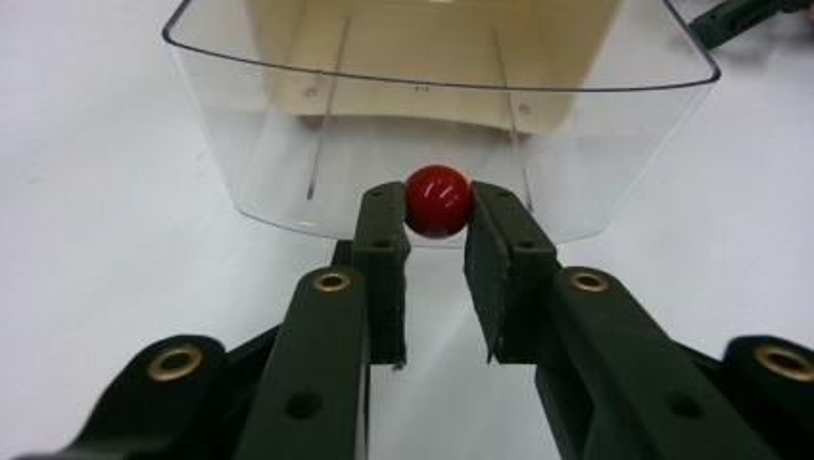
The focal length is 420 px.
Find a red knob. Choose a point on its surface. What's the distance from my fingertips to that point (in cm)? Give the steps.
Where the fingertips would meet: pixel (444, 237), depth ≈ 11.2 cm
Red knob: pixel (436, 202), depth ≈ 10.8 cm
Forward = object depth − fingertip depth = 10.8 − 11.2 = -0.4 cm
Right of the fingertips ≈ -0.2 cm
Down from the fingertips ≈ -0.9 cm
Straight-line distance = √(forward² + right² + down²) = √((-0.4)² + (-0.2)² + (-0.9)²) = 1.0 cm
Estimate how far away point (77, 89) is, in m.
0.200
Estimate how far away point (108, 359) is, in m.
0.131
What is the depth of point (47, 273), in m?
0.146
